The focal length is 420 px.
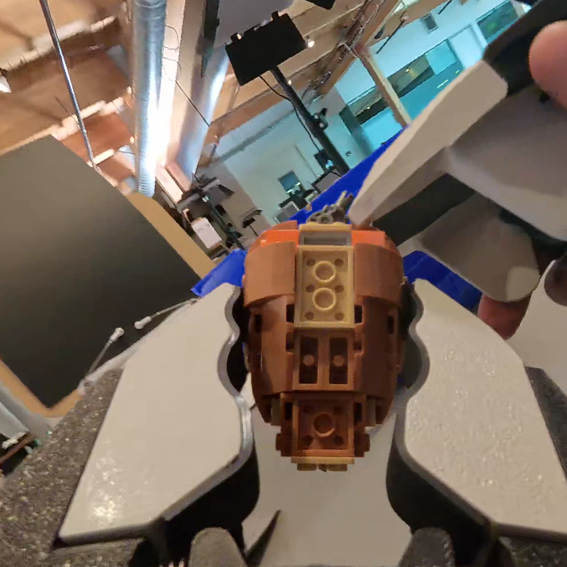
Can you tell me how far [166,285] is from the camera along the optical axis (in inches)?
27.62

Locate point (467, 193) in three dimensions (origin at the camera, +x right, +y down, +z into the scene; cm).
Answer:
(7.3, -3.4, 16.1)

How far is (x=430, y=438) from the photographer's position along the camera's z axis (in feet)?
0.232

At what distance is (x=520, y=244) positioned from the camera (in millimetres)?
158

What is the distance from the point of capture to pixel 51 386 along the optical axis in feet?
2.018

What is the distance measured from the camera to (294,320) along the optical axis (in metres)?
0.109

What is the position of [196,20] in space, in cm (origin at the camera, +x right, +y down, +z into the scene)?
(-69.0, -219.9, 386.8)

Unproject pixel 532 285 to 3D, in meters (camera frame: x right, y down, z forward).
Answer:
(0.099, 0.002, 0.155)

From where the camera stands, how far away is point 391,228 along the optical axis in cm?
16.3

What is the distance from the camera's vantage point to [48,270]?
2.239ft

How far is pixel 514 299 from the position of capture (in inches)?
6.15

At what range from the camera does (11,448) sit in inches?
203.77
